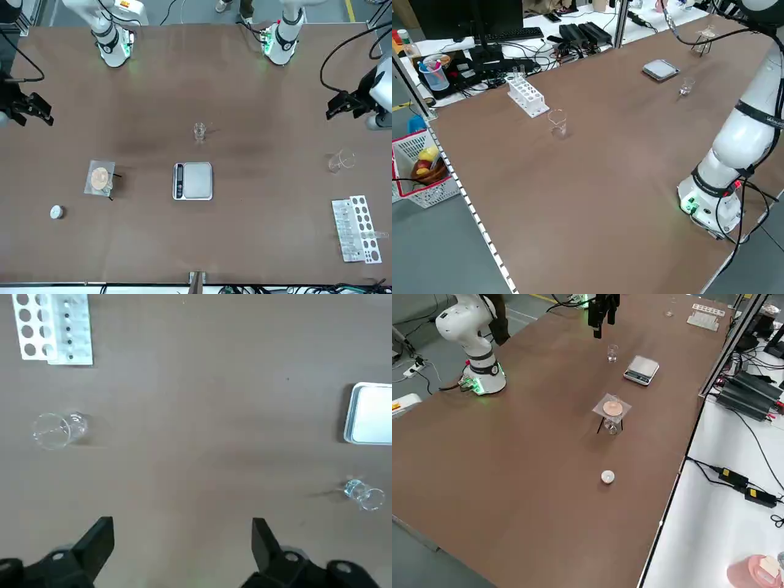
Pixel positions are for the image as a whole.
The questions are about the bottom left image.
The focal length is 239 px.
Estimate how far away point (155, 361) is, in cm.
56.3
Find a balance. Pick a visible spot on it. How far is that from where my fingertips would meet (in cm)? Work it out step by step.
Where the fingertips would meet: pixel (184, 521), depth ≈ 15.6 cm
Balance: pixel (370, 415), depth ≈ 57.1 cm
Ahead = object depth - fingertip depth = 57.1 - 15.6 = 41.5 cm
Right of the fingertips ≈ 43.0 cm
Down from the fingertips ≈ -12.2 cm
Straight-line distance = sqrt(ahead^2 + right^2 + down^2) = sqrt(41.5^2 + 43.0^2 + (-12.2)^2) = 61.0 cm
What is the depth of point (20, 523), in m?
0.64
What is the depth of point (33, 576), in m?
0.09
